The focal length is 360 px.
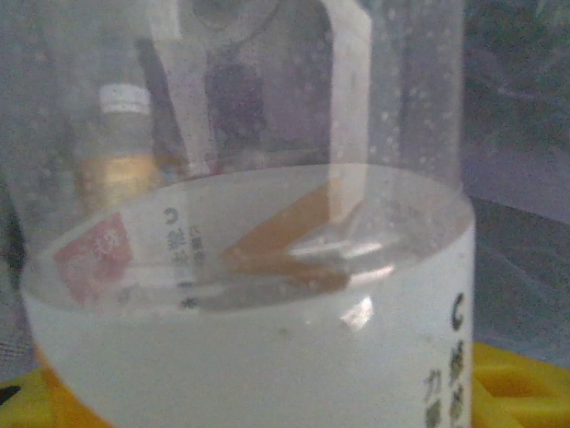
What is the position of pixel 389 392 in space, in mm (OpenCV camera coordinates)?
(13, 23, 45)

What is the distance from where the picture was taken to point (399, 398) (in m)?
0.046

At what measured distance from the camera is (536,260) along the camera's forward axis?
0.803 feet

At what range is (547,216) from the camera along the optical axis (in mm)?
249

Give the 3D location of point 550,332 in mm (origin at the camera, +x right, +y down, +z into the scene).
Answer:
(184, 82, 244)

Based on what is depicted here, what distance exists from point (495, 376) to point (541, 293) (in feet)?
0.754

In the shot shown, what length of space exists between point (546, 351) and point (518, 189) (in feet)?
0.372

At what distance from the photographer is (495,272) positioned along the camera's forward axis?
238 millimetres

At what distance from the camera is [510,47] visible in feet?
0.798

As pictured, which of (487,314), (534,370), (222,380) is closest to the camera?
(222,380)

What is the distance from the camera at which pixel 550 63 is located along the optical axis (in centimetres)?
24.6

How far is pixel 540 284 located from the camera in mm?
244

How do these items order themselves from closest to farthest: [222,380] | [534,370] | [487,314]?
1. [222,380]
2. [534,370]
3. [487,314]

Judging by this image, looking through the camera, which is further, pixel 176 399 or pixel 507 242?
pixel 507 242

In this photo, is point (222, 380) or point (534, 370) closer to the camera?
point (222, 380)

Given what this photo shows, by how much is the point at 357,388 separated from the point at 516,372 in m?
0.038

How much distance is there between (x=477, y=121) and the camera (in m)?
0.240

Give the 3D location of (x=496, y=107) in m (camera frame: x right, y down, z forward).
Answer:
(0.145, -0.073, 0.242)

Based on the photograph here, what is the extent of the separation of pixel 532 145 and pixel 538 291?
10.1 centimetres

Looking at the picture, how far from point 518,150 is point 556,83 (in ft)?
0.182

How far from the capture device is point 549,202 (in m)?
0.249

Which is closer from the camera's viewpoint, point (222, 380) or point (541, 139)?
point (222, 380)

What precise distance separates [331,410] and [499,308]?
0.242 metres
